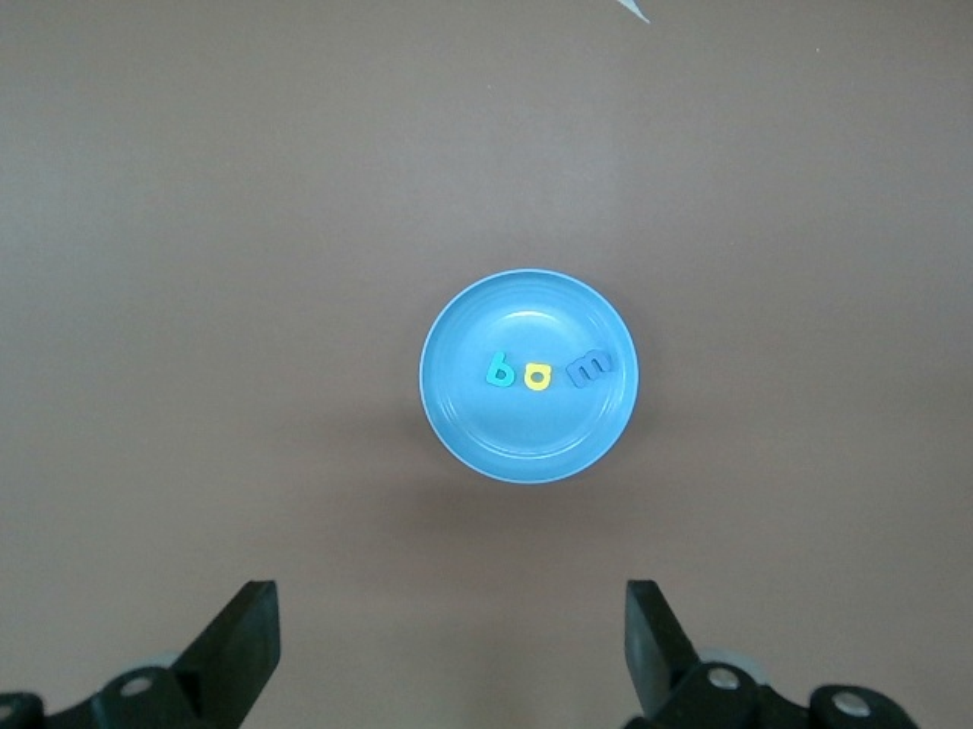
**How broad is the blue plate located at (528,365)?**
I'd estimate 19.4 centimetres.

